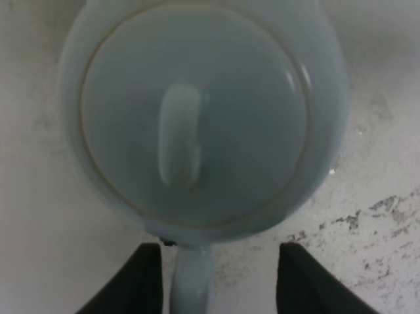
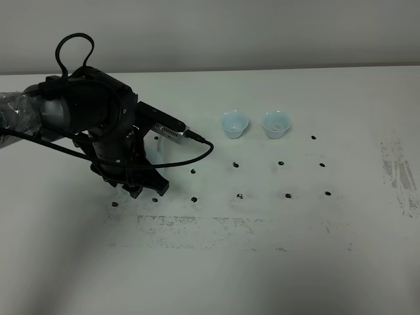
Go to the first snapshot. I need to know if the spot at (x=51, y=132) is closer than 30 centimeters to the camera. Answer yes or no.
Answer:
Yes
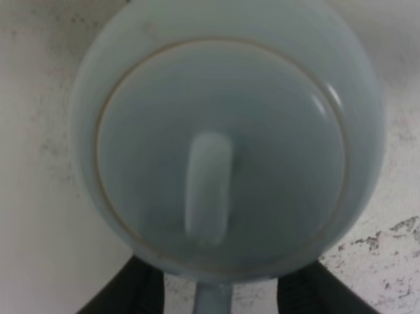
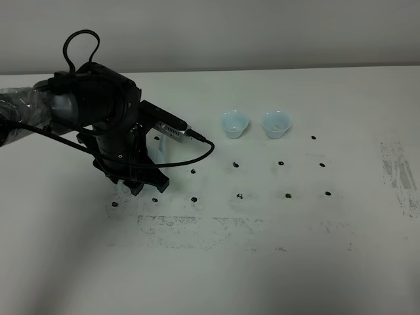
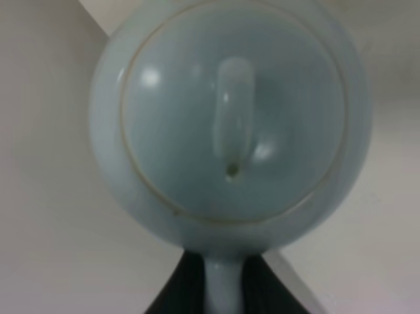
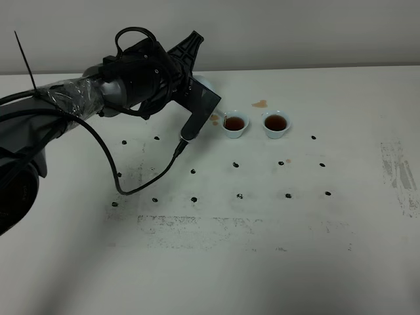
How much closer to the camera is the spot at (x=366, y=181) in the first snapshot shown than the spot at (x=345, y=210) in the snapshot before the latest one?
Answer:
9.4 centimeters
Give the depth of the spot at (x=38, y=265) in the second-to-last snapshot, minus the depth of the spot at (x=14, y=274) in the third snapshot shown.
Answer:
12.8 centimeters
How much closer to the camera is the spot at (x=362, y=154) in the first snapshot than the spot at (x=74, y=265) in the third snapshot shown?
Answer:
2.4 centimeters
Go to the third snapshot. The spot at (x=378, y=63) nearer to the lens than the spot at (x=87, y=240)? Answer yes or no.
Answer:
Yes
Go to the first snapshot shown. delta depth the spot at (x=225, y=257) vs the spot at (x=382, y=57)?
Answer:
3.3 centimeters
